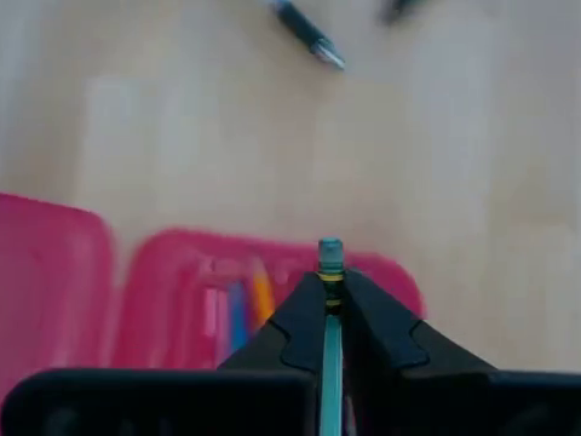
Q1. how far apart the spot at (99, 357) and the spot at (176, 250)
I need it in inches. Format: JSON
A1. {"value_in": 3}

Q2. how far apart the spot at (225, 103) and the spot at (111, 221)
I need it in inches. Format: JSON
A2. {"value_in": 4}

Q3. how far apart the spot at (477, 136) and the spot at (110, 326)
I need it in inches. Format: JSON
A3. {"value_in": 9}

